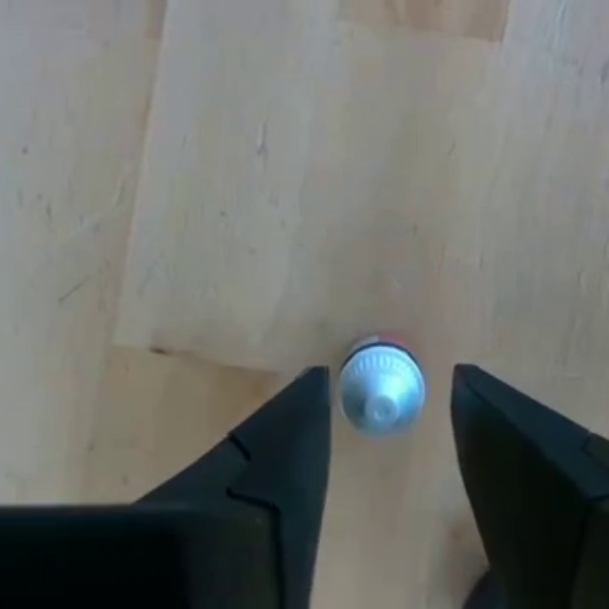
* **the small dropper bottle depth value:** 4 inches
